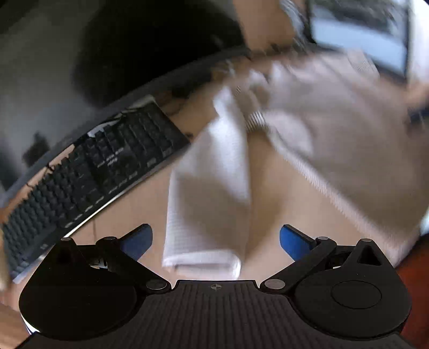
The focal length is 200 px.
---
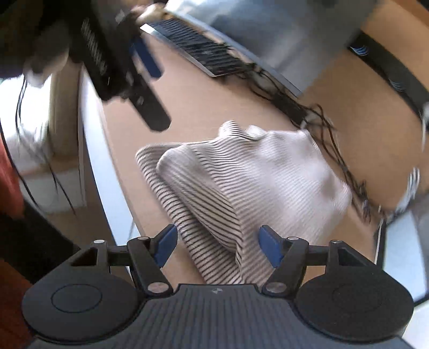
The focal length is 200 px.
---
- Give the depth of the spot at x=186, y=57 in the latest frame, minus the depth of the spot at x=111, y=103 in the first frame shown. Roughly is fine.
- 7 in.
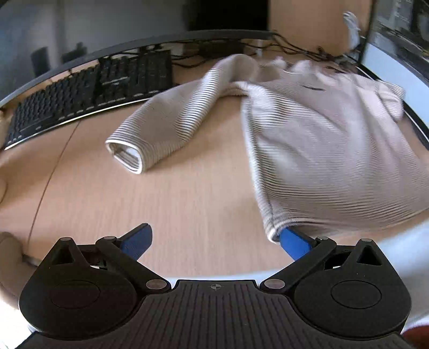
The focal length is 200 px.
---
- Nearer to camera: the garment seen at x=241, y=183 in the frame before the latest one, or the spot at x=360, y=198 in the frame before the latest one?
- The garment seen at x=241, y=183 in the frame before the latest one.
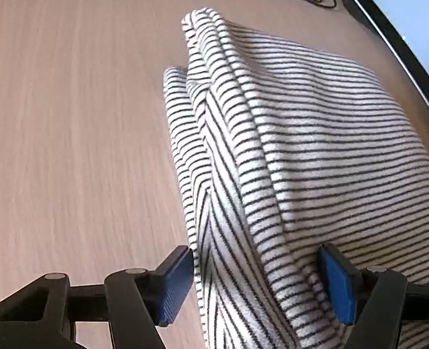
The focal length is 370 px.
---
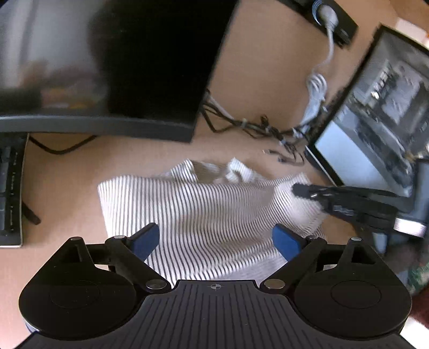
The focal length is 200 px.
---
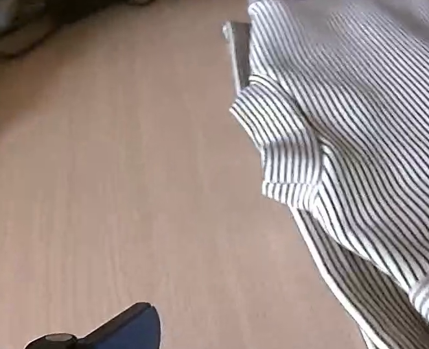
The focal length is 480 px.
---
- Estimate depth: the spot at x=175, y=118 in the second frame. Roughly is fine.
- Approx. 11 in.
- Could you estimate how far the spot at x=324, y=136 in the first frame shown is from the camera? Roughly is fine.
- Approx. 10 in.
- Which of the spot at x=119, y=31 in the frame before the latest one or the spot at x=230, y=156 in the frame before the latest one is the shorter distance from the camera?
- The spot at x=119, y=31 in the frame before the latest one.
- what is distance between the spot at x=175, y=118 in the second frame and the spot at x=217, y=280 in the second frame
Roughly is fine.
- Approx. 9 in.
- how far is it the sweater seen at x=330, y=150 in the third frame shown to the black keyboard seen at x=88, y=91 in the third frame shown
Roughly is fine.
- Approx. 16 in.
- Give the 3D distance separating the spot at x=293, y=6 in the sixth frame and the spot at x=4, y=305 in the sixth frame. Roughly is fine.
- Approx. 11 in.
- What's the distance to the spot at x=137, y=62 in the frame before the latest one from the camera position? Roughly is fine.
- Approx. 5 in.
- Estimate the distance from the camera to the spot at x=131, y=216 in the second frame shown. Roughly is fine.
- Approx. 7 in.
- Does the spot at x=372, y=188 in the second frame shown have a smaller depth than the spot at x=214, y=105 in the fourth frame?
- No.
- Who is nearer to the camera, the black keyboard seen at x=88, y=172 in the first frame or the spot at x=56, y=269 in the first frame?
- The spot at x=56, y=269 in the first frame.
